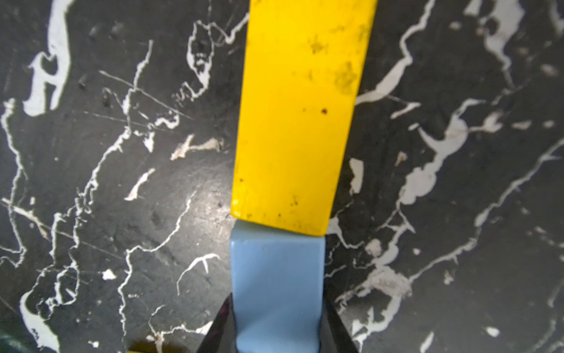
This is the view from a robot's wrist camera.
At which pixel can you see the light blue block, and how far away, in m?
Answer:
column 275, row 288, 0.08 meters
